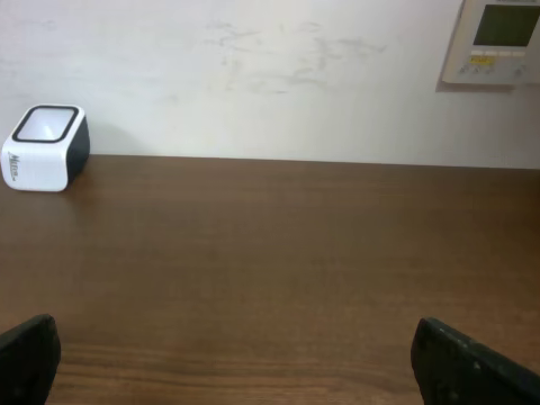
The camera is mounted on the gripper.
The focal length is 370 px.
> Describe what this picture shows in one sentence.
A small white and black boxy device sits at the left on a brown wooden surface against a scuffed white wall, with part of a white panel with a dark screen at the top right and two black gripper fingers at the bottom corners.
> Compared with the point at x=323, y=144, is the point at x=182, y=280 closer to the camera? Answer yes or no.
Yes.
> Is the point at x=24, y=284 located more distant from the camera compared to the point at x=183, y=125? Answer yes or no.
No.
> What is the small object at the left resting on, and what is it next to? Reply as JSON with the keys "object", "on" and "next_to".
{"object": "small white and black device", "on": "brown wooden surface", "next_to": "white wall"}
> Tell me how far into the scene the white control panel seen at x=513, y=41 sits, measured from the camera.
Around 0.579 metres.
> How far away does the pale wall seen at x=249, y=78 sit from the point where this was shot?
That's 0.564 metres.
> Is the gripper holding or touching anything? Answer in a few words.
No, it appears empty.
